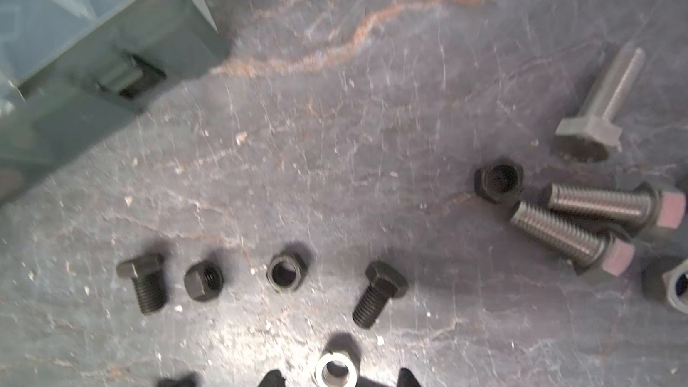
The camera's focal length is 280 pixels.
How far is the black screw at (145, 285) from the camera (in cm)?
16.7
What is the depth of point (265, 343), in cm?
17.7
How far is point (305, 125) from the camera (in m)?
0.169
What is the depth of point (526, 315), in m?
0.155
